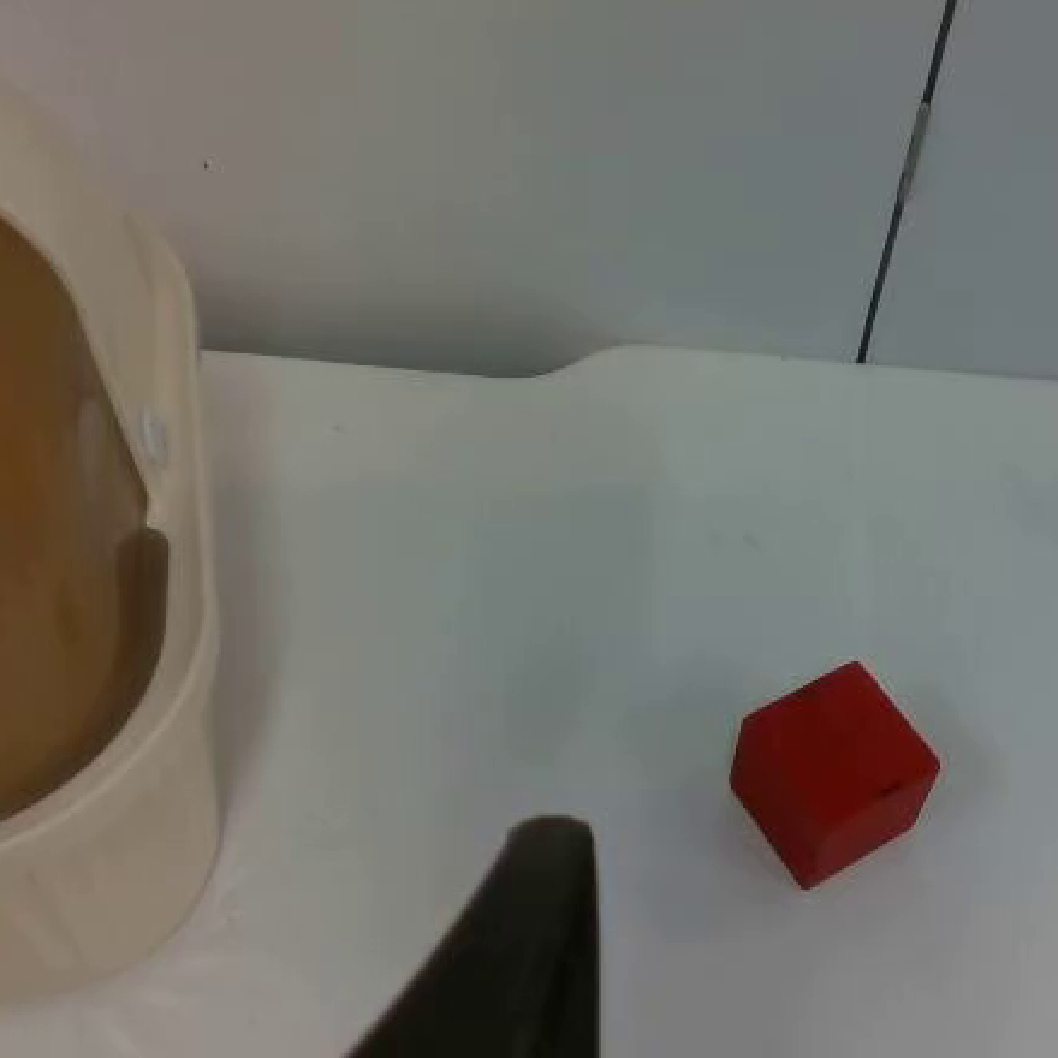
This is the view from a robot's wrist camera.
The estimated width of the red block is 6.8 cm.
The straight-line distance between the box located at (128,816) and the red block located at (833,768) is 22.5 cm.
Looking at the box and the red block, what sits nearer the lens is the box.
